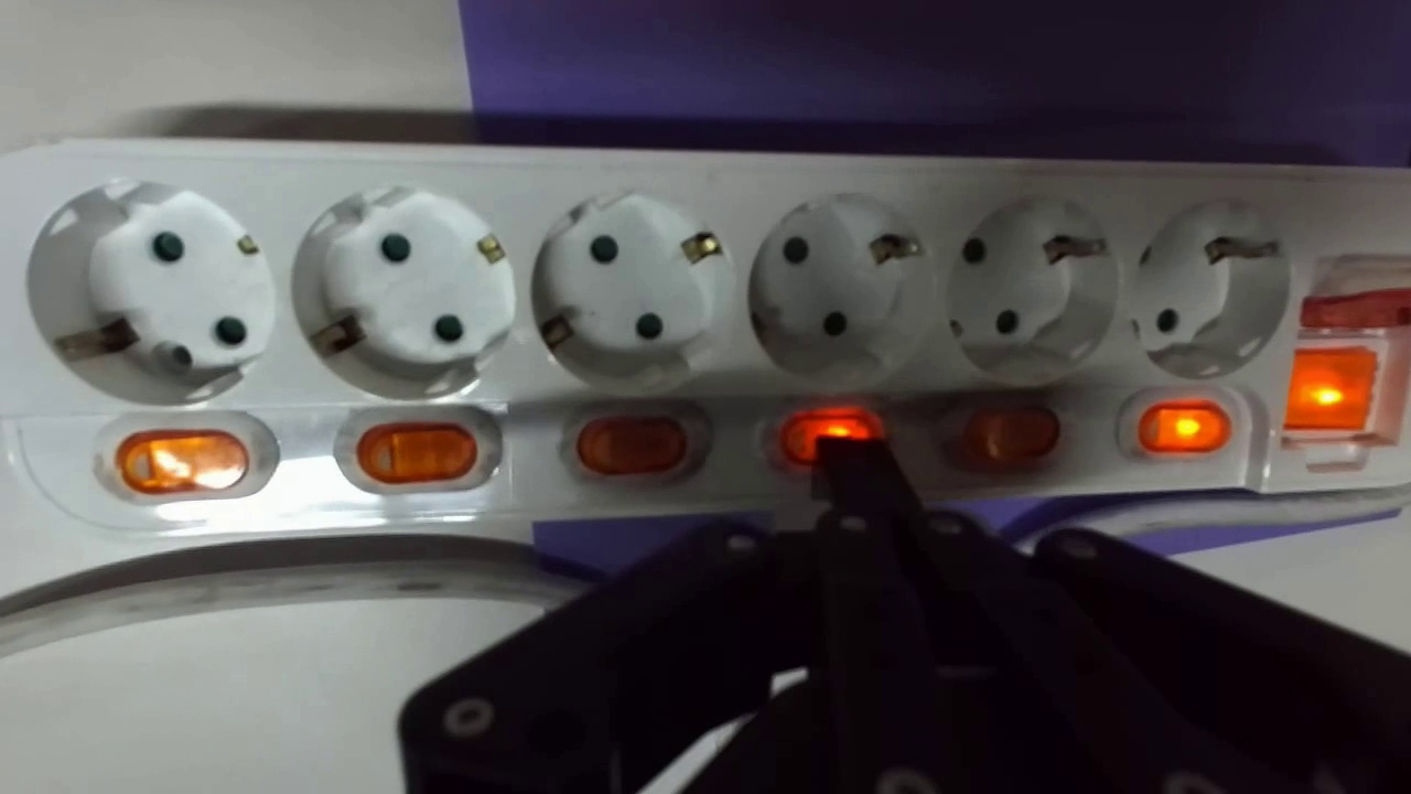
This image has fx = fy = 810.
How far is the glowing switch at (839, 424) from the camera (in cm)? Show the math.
Actual span ≈ 2.1 cm
Endpoints: (780, 448), (872, 412)
Apparent span = √((872 − 780)² + (448 − 412)²) = 99 px
Distance = focal length × actual span ÷ apparent span = 810 × 2.1 ÷ 99 = 17.2 cm
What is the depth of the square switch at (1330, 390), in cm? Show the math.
Actual span ≈ 2.0 cm
Endpoints: (1330, 431), (1332, 347)
Apparent span = √((1332 − 1330)² + (431 − 347)²) = 84 px
Distance = focal length × actual span ÷ apparent span = 810 × 2.0 ÷ 84 = 19.3 cm
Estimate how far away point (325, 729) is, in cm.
20.5
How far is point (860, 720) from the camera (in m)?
0.077
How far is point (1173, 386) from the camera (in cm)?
18.2
